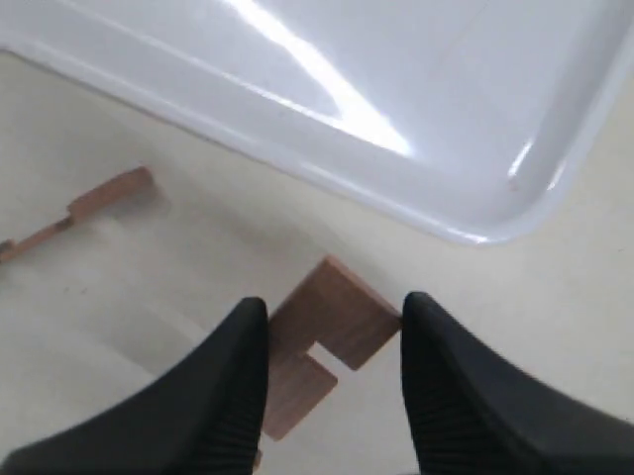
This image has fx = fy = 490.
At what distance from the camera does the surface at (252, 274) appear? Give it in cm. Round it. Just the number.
18
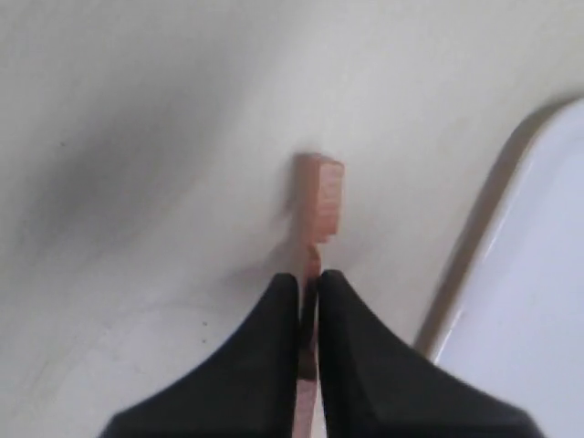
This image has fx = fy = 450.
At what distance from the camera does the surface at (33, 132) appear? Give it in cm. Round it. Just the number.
12
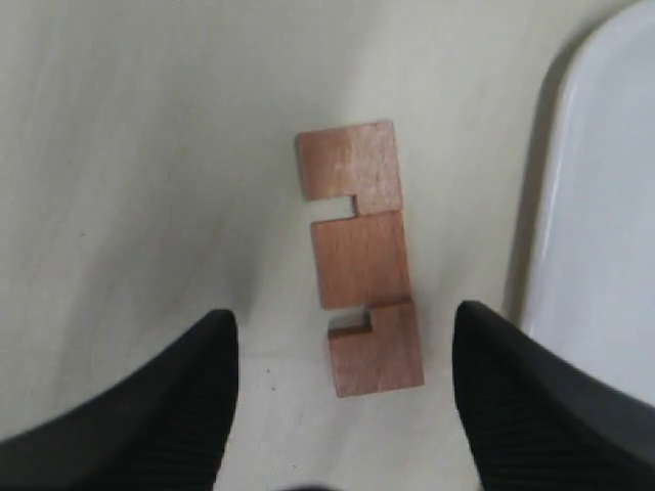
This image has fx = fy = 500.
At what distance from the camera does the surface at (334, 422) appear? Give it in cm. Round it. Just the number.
15
